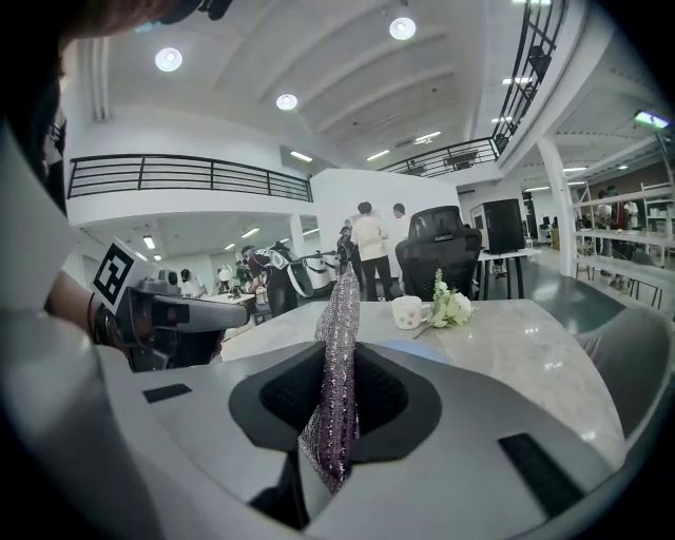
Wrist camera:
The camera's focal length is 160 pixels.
**Question:** What depth does the camera see the spot at pixel 308,172 at?
**Answer:** 16.3 ft

**Question:** Can you estimate how far the spot at pixel 313,189 is from the spot at pixel 229,275?
**Answer:** 13.5 ft

**Question:** The spot at pixel 229,296 further away than the spot at pixel 219,143? (Y/N)
**Answer:** N

